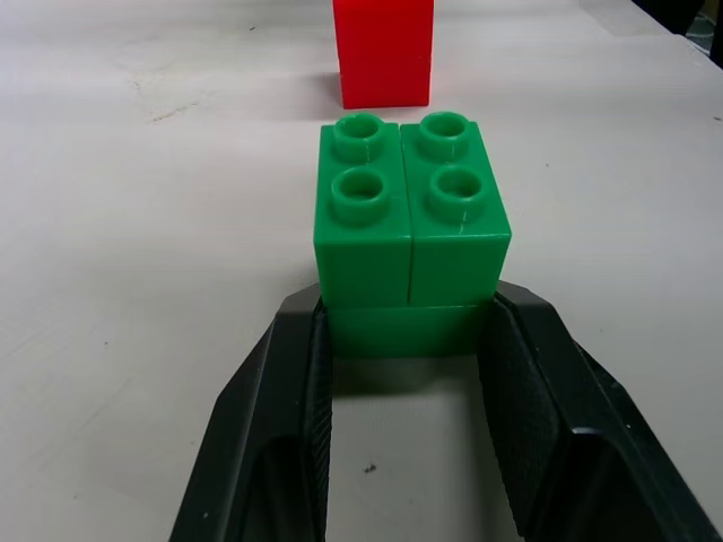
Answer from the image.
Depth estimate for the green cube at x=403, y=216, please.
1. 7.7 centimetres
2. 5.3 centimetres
1. 7.7 centimetres
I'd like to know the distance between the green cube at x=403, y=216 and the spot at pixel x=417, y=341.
2.8 centimetres.
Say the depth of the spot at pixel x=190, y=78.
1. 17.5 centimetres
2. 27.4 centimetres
1. 17.5 centimetres
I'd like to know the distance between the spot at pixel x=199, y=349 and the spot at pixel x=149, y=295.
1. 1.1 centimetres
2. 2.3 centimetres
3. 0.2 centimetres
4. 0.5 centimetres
2. 2.3 centimetres
